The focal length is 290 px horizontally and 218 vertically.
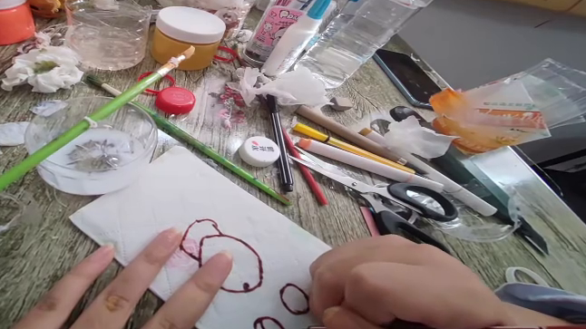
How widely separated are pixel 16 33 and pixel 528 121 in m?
0.457

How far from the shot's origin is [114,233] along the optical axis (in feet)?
0.502

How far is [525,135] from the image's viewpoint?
0.330 metres

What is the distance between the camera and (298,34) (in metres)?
0.253

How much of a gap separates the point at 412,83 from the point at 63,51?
419mm

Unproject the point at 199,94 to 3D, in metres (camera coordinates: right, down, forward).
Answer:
(-0.081, -0.081, 0.238)

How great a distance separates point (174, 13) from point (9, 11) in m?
0.133

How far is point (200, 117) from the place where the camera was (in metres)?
0.225

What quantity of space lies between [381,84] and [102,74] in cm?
33.9

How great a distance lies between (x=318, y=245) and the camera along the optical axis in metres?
0.213

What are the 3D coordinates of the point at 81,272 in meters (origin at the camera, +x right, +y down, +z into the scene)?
(-0.097, 0.065, 0.135)

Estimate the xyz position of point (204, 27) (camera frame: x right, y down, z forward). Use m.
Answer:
(-0.075, -0.160, 0.219)

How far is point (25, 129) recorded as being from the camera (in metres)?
0.151

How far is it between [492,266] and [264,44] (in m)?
0.300

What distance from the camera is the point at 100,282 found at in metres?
0.146

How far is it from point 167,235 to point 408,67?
0.451 metres

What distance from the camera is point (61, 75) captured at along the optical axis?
0.544 ft

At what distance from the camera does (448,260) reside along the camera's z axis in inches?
6.29
